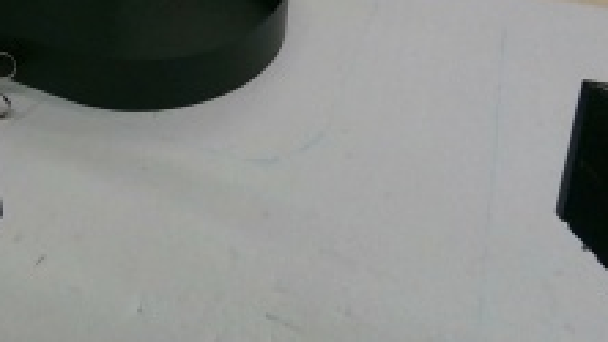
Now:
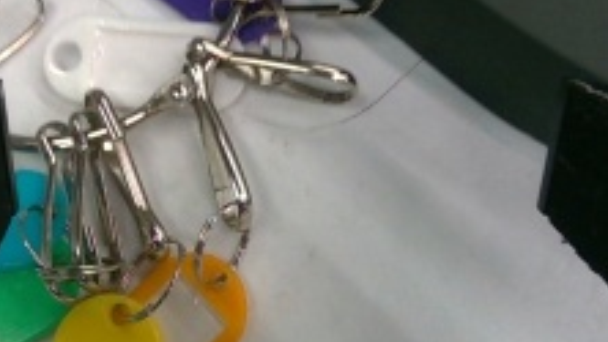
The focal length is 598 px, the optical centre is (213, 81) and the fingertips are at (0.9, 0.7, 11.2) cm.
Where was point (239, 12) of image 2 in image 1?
out of view
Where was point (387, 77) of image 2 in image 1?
[30, 104]
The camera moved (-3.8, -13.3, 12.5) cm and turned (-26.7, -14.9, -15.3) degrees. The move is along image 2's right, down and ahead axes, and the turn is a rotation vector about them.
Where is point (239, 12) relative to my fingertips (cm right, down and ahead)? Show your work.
Match in image 1: out of view, so can't triangulate
Depth by eye ≈ 14.0 cm
Right of the camera = (x − centre x) × depth ÷ focal length = (239 − 213) × 14.0 ÷ 598 = 0.6 cm
Down from the camera = (y − centre y) × depth ÷ focal length = (12 − 81) × 14.0 ÷ 598 = -1.6 cm
From the fingertips = (right, down, depth) − fingertips = (0.6, -1.6, 14.0) − (0.9, 0.7, 11.2) = (-0.3, -2.3, 2.8) cm
Would the fingertips close on that exact spot? no
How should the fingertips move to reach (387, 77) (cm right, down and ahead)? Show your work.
Match in image 1: (30, 104)
Lens distortion: small
Corrected for the turn = (30, 104) rotated by (26.7, 14.9, 15.3) degrees = (221, -217)
Disparity in y = -217 − 77 = -294 px
Pixels from centre = -217 − 81 = -298 px
Depth = (focal length × move down − pixels from centre × move ahead) ÷ disparity = (598 × (-13.3) − (-298) × 12.5) ÷ (-294) = (-7953.4 − (-3725)) ÷ (-294) = -4228.4 ÷ (-294) = 14.4 cm
Right of the camera = (x − centre x) × depth ÷ focal length = (387 − 213) × 14.4 ÷ 598 = 4.2 cm
Down from the camera = (y − centre y) × depth ÷ focal length = (77 − 81) × 14.4 ÷ 598 = -0.1 cm
From the fingertips = (right, down, depth) − fingertips = (4.2, -0.1, 14.4) − (0.9, 0.7, 11.2) = (3.3, -0.8, 3.2) cm
Would the fingertips close on that exact spot? no
